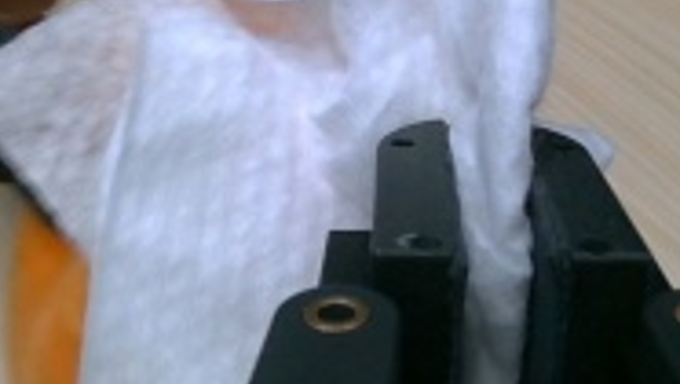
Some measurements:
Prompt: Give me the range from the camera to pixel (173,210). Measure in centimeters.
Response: About 11.4 cm from the camera.

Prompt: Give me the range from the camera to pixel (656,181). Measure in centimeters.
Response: About 28.6 cm from the camera.

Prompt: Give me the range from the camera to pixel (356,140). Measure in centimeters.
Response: About 11.4 cm from the camera.

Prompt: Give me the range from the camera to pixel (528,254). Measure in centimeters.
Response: About 8.5 cm from the camera.

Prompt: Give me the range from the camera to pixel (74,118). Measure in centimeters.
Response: About 12.9 cm from the camera.

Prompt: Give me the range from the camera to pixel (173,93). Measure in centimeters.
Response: About 12.1 cm from the camera.

